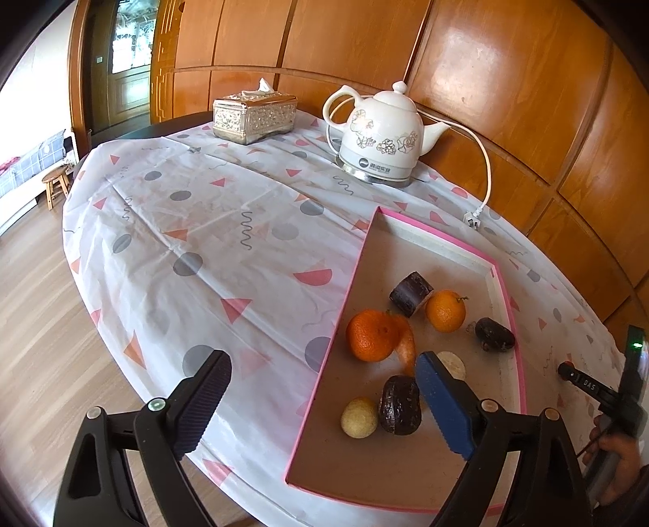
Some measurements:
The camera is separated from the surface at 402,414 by 12.8 centimetres.
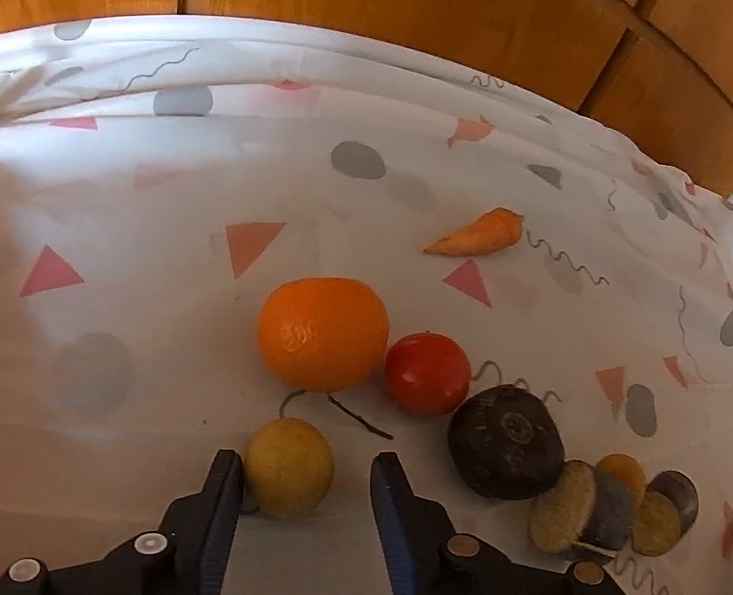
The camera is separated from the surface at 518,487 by 12.6 centimetres.
